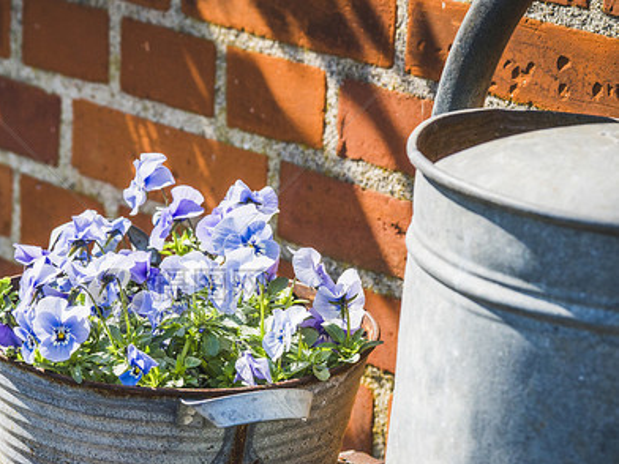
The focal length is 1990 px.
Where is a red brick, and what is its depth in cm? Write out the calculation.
Location: (180, 147)
Opposite edges: (75, 133), (266, 177)
Size in pixels = √((266 − 75)² + (177 − 133)²) = 196 px
Actual size ≈ 20.1 cm
Distance = focal length × actual size ÷ size in pixels = 1990 × 20.1 ÷ 196 = 204.1 cm
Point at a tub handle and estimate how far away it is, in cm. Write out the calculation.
Location: (248, 407)
Opposite edges: (179, 414), (311, 401)
Size in pixels = √((311 − 179)² + (414 − 401)²) = 133 px
Actual size ≈ 10.5 cm
Distance = focal length × actual size ÷ size in pixels = 1990 × 10.5 ÷ 133 = 157.1 cm
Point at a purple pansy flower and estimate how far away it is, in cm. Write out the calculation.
Location: (245, 234)
Opposite edges: (212, 231), (275, 240)
Size in pixels = √((275 − 212)² + (240 − 231)²) = 64 px
Actual size ≈ 5.3 cm
Distance = focal length × actual size ÷ size in pixels = 1990 × 5.3 ÷ 64 = 164.8 cm
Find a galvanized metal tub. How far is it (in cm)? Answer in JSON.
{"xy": [157, 447], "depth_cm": 159.9}
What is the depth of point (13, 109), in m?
2.143
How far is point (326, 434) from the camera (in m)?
1.661
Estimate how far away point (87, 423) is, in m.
1.603
